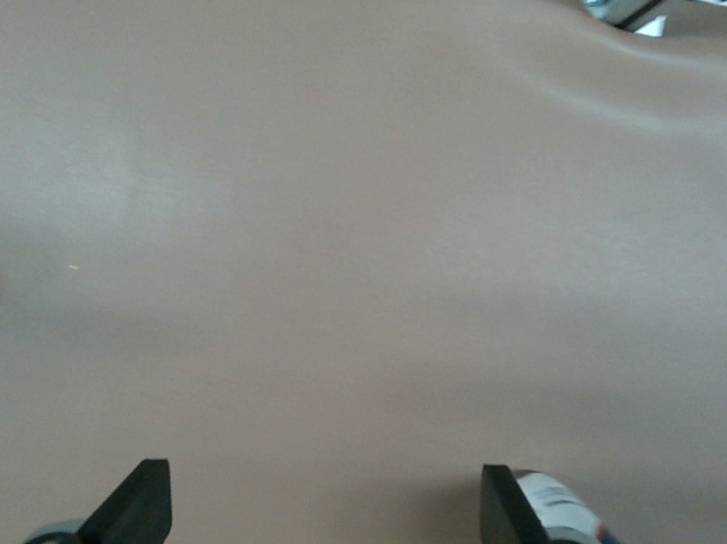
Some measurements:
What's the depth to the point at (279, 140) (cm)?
The point at (279, 140) sits about 48.5 cm away.
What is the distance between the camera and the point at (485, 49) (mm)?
495 mm from the camera.
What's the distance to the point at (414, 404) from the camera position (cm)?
Roughly 50.6 cm.
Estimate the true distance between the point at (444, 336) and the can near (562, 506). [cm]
Looks like 18.1 cm.
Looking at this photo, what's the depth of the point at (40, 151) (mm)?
I'd say 470 mm.
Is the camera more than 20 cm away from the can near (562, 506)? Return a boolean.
True
